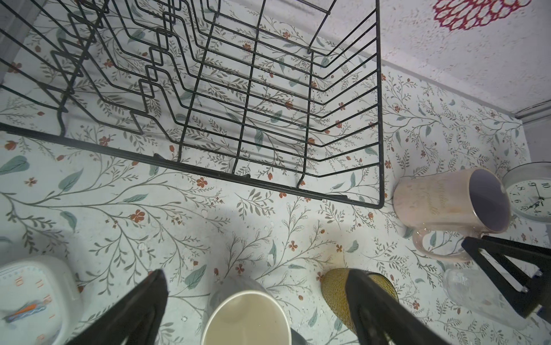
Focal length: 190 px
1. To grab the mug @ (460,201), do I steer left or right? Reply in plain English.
Right, no doubt.
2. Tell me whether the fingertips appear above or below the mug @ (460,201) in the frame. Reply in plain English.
In the frame, the fingertips are below the mug @ (460,201).
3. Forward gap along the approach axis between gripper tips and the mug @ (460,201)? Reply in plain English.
Around 15 cm forward.
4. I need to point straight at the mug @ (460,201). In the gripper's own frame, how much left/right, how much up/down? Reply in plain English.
You'd move 27 cm right and 7 cm down.
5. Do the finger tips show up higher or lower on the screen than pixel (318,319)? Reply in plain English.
In the image, the finger tips appear higher than pixel (318,319).
